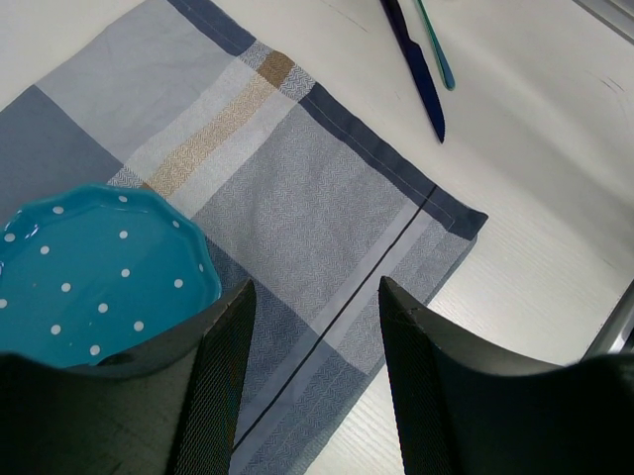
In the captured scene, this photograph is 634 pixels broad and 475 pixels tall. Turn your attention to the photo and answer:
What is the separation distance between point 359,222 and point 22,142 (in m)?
0.31

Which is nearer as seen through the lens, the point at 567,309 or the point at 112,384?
the point at 112,384

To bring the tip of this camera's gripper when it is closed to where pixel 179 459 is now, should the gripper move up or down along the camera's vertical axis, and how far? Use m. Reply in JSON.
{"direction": "down", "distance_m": 0.025}

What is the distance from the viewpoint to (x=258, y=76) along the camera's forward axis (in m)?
0.38

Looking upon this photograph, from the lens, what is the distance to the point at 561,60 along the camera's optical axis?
42.3cm

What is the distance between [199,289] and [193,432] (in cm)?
25.3

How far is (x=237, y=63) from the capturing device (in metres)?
0.38

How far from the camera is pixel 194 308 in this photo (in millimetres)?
317

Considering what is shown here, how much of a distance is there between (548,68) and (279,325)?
15.56 inches

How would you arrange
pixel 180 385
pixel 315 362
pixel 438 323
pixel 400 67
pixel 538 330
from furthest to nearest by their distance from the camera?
1. pixel 400 67
2. pixel 538 330
3. pixel 315 362
4. pixel 438 323
5. pixel 180 385

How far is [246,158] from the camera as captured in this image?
357 millimetres

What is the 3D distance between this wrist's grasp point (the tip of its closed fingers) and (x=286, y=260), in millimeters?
188

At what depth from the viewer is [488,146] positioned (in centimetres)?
38.7

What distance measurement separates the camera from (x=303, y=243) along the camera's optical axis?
1.123 feet

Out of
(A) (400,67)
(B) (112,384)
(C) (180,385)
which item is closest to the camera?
(B) (112,384)

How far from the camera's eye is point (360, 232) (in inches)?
13.73

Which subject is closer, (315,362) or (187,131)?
(315,362)

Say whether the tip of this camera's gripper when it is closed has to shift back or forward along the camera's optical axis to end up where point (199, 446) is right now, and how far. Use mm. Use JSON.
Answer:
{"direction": "back", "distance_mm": 67}

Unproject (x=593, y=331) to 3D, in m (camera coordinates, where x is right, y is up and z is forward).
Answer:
(0.251, -0.083, 0.351)

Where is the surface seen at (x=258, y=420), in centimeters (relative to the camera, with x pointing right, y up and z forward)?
(-4.9, -14.0, 30.0)

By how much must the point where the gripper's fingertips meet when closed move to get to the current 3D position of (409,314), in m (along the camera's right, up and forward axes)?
(0.026, -0.003, -0.043)

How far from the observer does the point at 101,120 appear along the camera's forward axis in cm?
35.5

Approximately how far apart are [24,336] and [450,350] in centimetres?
34.4

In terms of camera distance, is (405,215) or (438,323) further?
(405,215)

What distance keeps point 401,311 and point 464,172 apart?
0.998 ft

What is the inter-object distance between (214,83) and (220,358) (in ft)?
1.11

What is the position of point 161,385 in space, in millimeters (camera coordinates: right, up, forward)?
(-26, -24, 63)
